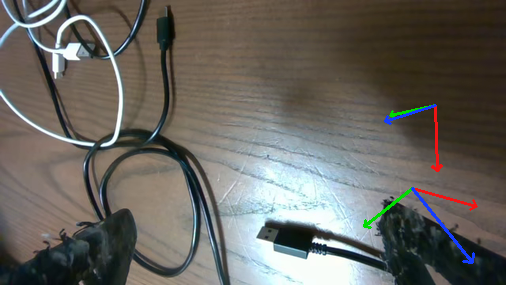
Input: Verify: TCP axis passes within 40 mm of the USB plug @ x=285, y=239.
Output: nope
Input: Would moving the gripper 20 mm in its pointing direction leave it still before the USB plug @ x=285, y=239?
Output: yep
